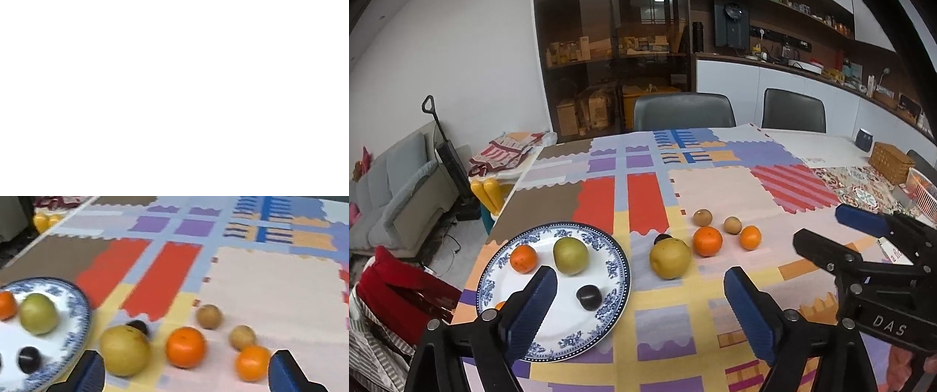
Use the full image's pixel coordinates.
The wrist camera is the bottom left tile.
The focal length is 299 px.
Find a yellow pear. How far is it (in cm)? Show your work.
Pixel: (125, 350)
Opposite edges: (119, 325), (136, 374)
Apparent size = √((136 − 119)² + (374 − 325)²) = 52 px
True size ≈ 4.7 cm
Distance from the camera = focal length × true size / apparent size = 299 × 4.7 / 52 = 27.0 cm
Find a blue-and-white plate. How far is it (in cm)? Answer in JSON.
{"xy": [80, 322], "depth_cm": 32.1}
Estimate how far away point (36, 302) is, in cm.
30.1
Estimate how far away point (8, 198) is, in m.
1.780
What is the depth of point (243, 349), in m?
0.283
